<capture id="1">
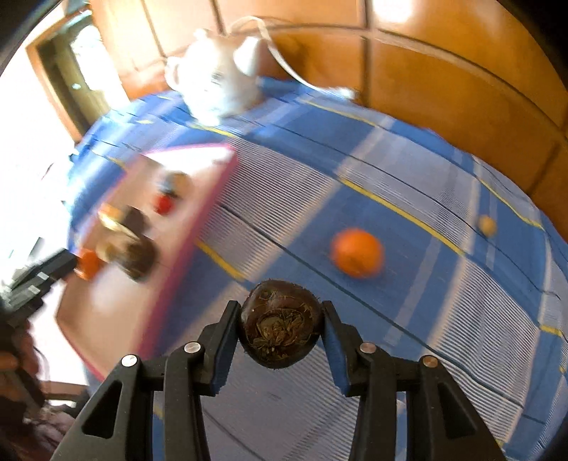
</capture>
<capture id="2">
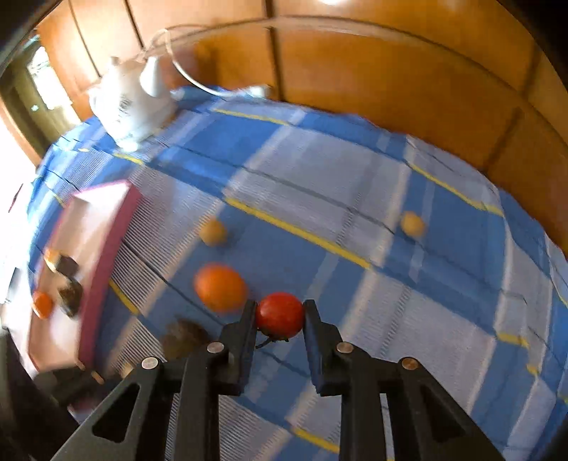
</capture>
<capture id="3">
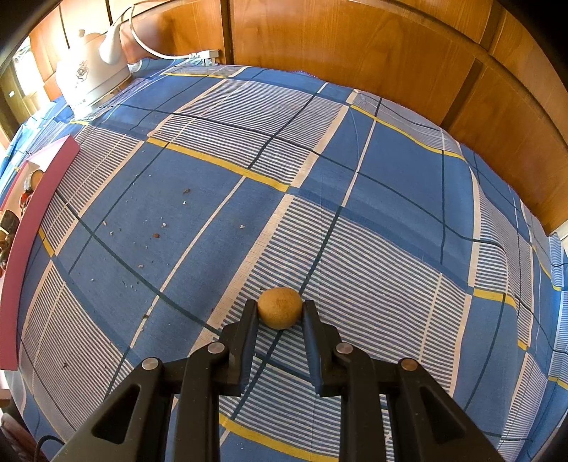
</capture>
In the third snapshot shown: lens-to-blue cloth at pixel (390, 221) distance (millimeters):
151
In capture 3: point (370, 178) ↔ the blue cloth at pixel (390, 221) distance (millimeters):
42
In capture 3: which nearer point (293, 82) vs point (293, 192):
point (293, 192)
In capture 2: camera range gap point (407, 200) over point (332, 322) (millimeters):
42
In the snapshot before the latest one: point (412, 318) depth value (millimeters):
161
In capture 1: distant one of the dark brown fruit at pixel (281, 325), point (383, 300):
point (383, 300)
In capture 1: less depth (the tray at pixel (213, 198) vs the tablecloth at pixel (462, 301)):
tablecloth
